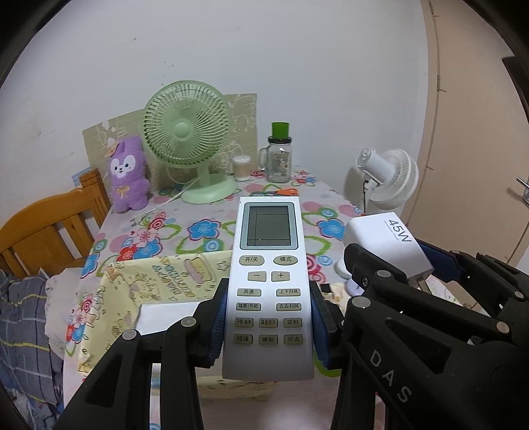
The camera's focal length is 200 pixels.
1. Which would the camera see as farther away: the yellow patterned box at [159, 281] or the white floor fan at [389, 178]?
white floor fan
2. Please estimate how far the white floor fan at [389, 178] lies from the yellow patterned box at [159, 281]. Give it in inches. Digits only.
34
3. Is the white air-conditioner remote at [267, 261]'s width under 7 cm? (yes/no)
Yes
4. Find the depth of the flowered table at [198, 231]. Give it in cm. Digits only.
44
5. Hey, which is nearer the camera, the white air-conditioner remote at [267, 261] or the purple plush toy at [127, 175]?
white air-conditioner remote
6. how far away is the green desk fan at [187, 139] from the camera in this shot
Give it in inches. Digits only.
15
